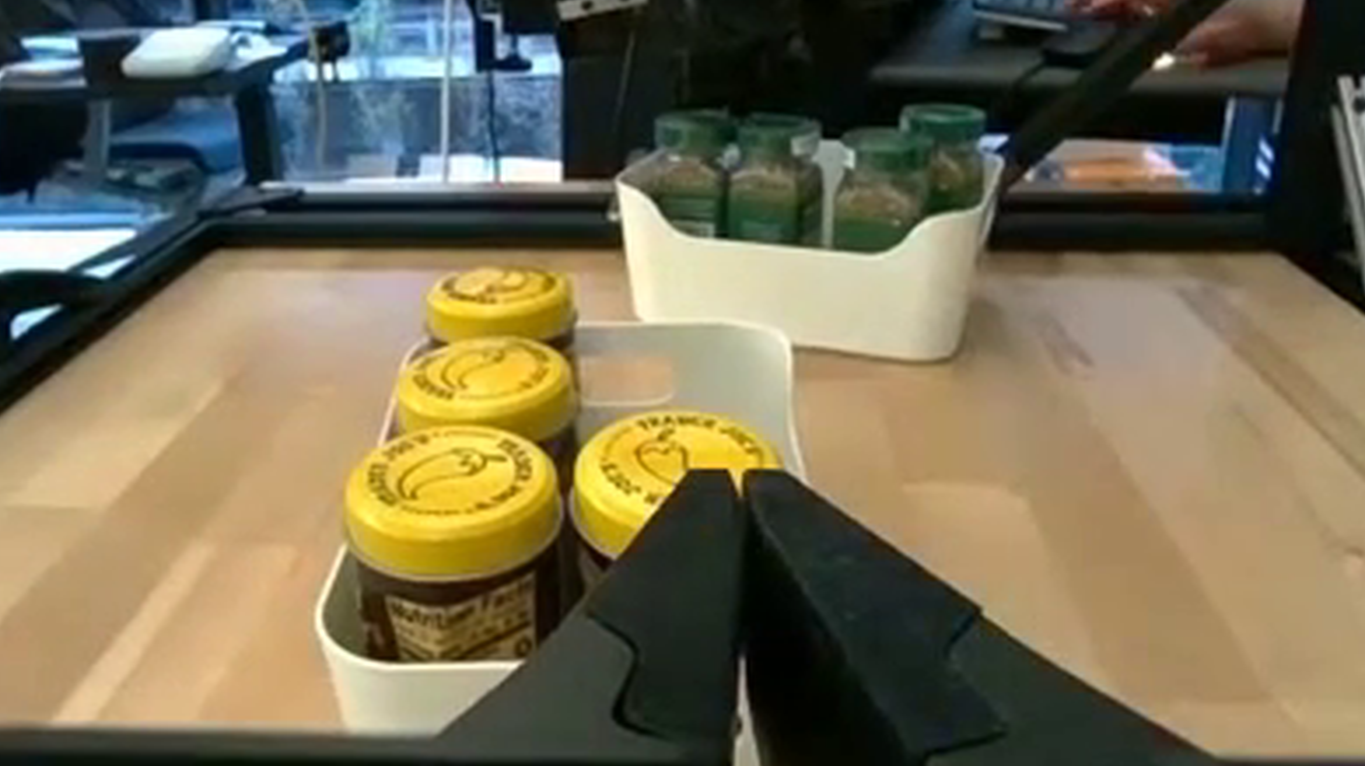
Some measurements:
Verify: width of the jar near x=453, y=491 > 2.6 centimetres? Write 1 for yes and 0 for no. -> 1
Compute the depth of the white tray near x=862, y=302 in camera coordinates. Answer in a sentence. -> The white tray near x=862, y=302 has a depth from the camera of 57.8 centimetres.
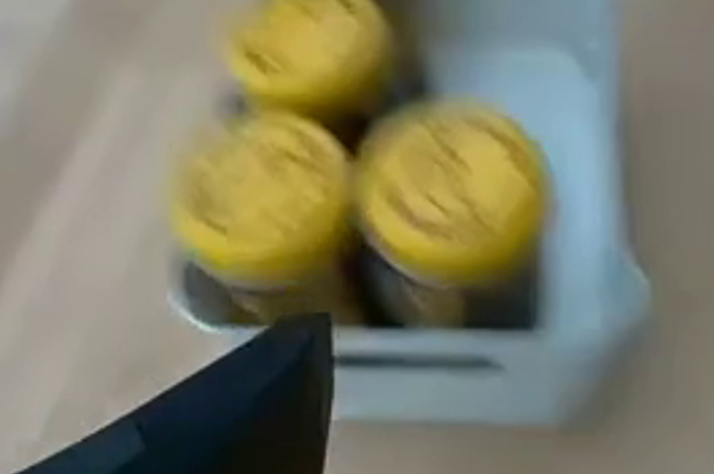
Verify: width of the yellow lid near x=456, y=176 > 2.5 centimetres? Write 1 for yes and 0 for no. -> 1
Compute the depth of the yellow-lidded jar near x=313, y=44 in camera coordinates. Answer in a sentence. -> The yellow-lidded jar near x=313, y=44 has a depth from the camera of 25.9 centimetres.
